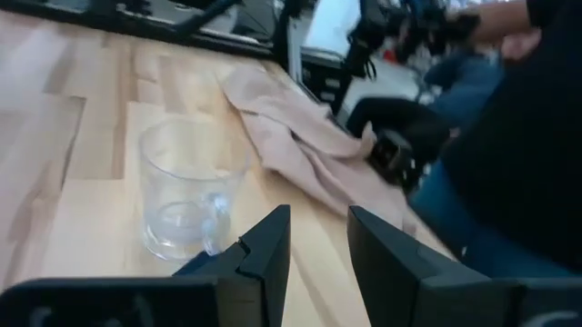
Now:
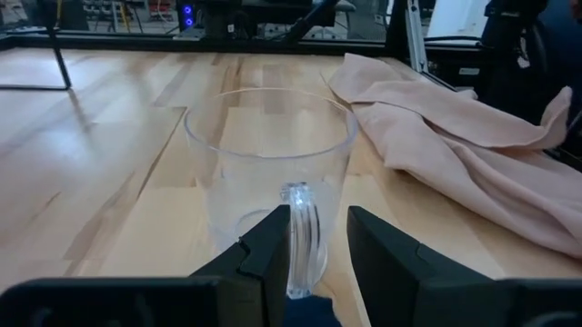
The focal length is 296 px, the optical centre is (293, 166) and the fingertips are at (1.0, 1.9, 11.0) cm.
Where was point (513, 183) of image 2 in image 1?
[337, 181]
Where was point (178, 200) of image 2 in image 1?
[102, 190]
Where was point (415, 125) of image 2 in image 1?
[285, 138]
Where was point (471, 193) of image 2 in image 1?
[315, 187]
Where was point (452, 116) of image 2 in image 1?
[310, 131]
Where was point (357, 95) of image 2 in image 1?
[245, 105]
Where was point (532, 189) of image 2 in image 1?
[346, 185]
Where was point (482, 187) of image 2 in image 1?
[322, 183]
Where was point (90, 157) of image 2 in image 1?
out of view
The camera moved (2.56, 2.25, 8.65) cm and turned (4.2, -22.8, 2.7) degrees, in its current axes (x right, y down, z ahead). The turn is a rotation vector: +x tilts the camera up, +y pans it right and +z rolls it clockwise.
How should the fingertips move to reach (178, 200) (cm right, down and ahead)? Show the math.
Match in image 1: (102, 190)
Lens distortion: small
With the camera's turn undone = (102, 190) rotated by (-4.2, 22.8, -2.7) degrees = (241, 212)
Shift in x = 241 - 178 = 63 px
Pixels from centre = 241 - 293 = -52 px
Depth = (focal length * move right - pixels from centre * move ahead) / shift = (296 * 2.56 - (-52) * 8.65) / 63 = (757.76 - (-449.8)) / 63 = 1207.56 / 63 = 19.2 cm
Right of the camera = (x - centre x) * depth / focal length = (178 - 293) * 19.2 / 296 = -7.5 cm
Down from the camera = (y - centre y) * depth / focal length = (200 - 166) * 19.2 / 296 = 2.2 cm
Offset = (right, down, depth) - fingertips = (-7.5, 2.2, 19.2) - (1.0, 1.9, 11.0) = (-8.5, 0.3, 8.2) cm
Between the fingers? no
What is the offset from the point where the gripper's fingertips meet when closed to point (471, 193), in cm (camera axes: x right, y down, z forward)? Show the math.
Match in image 1: (315, 187)
Lens distortion: small, but there's too little parallax to triangulate reliably
Depth ~ 18.9 cm
Right of the camera = (x - centre x) * depth / focal length = (471 - 293) * 18.9 / 296 = 11.4 cm
Down from the camera = (y - centre y) * depth / focal length = (193 - 166) * 18.9 / 296 = 1.7 cm
Offset = (right, down, depth) - fingertips = (11.4, 1.7, 18.9) - (1.0, 1.9, 11.0) = (10.4, -0.2, 7.9) cm
Between the fingers? no
